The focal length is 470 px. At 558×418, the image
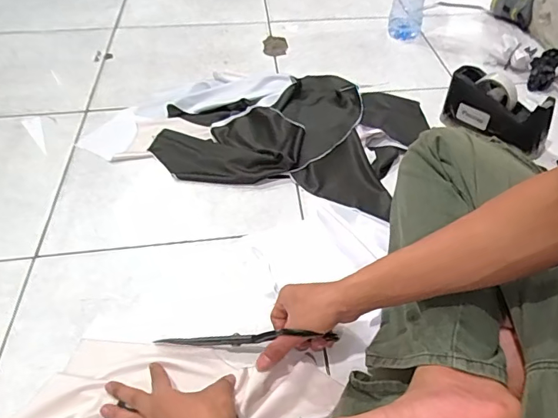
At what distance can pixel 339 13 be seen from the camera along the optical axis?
1.302 meters

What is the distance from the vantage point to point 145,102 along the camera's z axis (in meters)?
1.012

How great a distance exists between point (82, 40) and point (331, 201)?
850mm

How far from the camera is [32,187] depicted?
83.9cm

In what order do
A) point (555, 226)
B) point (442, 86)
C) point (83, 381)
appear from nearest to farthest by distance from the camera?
point (555, 226), point (83, 381), point (442, 86)

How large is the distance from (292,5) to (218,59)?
351 mm

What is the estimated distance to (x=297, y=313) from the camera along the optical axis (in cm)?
50.7

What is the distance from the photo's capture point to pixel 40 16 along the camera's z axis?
136.6cm

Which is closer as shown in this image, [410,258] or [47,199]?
[410,258]

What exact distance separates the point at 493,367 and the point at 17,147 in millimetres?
892

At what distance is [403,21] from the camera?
1.175 meters

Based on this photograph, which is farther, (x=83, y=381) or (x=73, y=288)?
(x=73, y=288)

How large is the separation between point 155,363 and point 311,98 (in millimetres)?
536

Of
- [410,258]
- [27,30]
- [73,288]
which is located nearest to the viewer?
[410,258]

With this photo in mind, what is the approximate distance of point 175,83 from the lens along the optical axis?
1.046 meters

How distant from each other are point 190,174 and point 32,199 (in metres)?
0.258

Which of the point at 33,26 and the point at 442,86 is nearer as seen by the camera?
the point at 442,86

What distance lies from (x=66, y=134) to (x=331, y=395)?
2.381 feet

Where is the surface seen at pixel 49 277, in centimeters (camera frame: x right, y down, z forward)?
(-31.9, 9.8, 68.8)

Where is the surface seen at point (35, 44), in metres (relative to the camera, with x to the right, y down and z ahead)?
(-0.583, -0.394, 1.231)

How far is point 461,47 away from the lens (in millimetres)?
1133

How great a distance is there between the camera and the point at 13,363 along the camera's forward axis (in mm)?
594

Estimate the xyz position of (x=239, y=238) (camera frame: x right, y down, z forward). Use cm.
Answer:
(-5.8, 4.7, 71.8)
